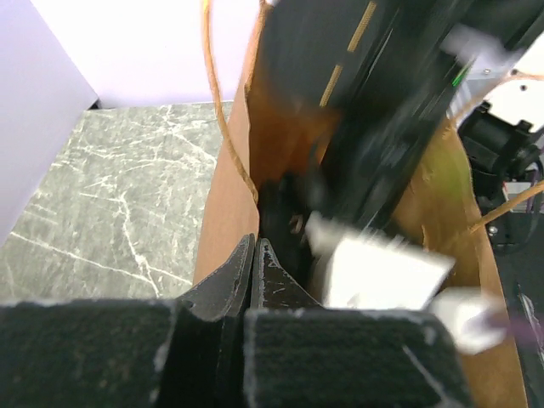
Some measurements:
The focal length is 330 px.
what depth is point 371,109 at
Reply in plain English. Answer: 5.7 inches or so.
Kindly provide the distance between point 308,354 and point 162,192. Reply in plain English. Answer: Somewhere around 23.5 inches.
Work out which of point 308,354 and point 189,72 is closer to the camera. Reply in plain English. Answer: Closer: point 308,354
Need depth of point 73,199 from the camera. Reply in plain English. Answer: Looks like 24.3 inches.
